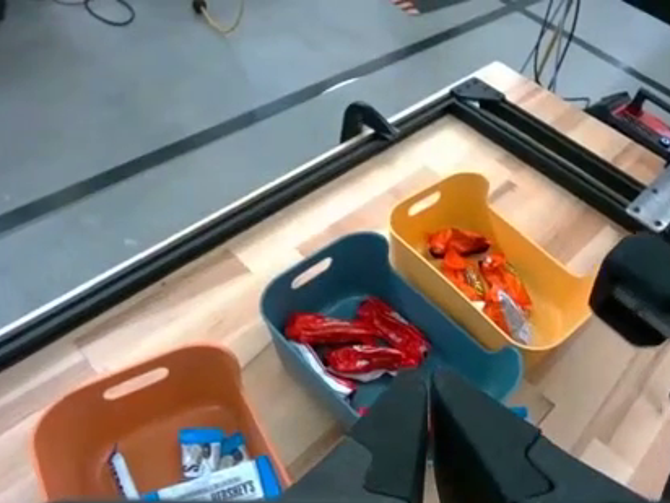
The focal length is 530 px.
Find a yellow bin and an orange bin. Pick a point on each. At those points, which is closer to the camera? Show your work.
Yellow bin: pixel (449, 204), depth ≈ 57.6 cm
Orange bin: pixel (174, 393), depth ≈ 42.3 cm
Comparison: 42.3 < 57.6
Answer: orange bin
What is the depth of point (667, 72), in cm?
277.1
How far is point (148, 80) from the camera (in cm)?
213.4
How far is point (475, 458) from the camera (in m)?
0.072
